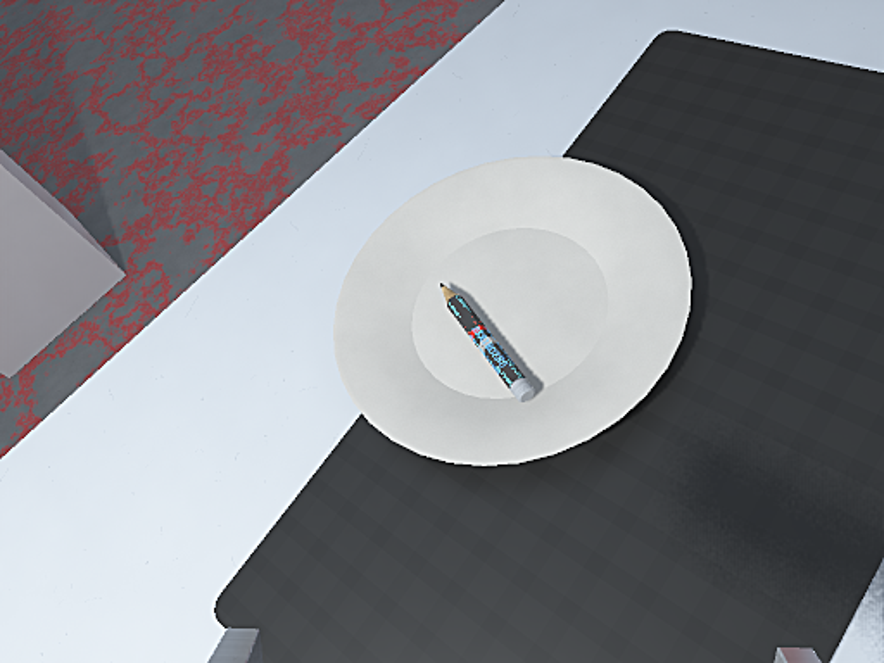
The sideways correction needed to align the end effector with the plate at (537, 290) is 1.1 inches to the right.
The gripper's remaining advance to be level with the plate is 10.9 inches.
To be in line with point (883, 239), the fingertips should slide 7.6 inches to the right.
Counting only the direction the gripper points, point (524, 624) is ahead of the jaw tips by 5.8 inches.
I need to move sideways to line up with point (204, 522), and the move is 6.0 inches to the left.
